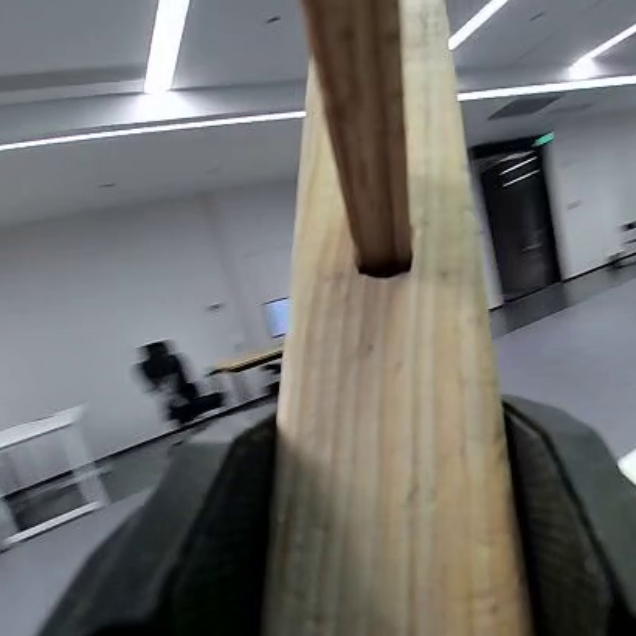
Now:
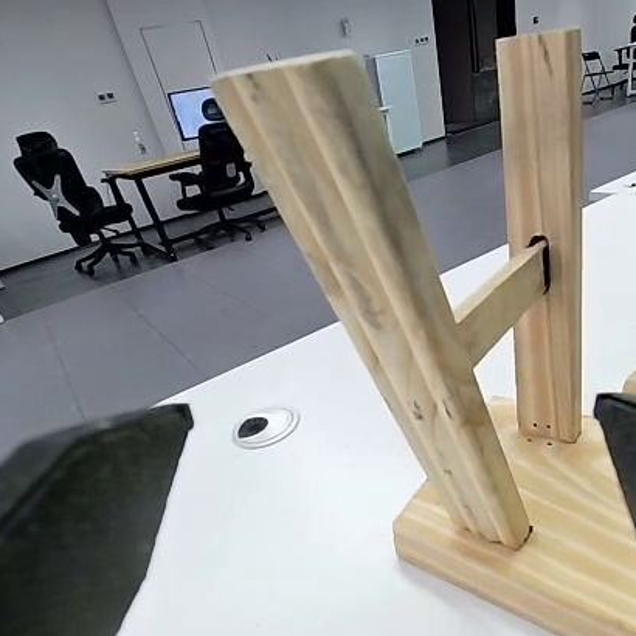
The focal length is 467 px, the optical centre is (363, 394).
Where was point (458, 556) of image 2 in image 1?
out of view
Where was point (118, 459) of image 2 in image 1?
on the gripper
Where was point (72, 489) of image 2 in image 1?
on the gripper
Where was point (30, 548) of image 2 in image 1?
on the gripper
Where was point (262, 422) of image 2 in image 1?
out of view
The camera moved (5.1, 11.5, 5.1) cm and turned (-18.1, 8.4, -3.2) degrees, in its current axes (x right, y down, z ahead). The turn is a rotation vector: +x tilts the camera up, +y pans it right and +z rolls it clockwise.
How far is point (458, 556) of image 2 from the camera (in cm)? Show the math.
Match in image 1: out of view, so can't triangulate
Depth ≈ 24.1 cm
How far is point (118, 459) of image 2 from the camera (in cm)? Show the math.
Match in image 1: it moves with the camera, so can't triangulate
Depth ≈ 7.3 cm
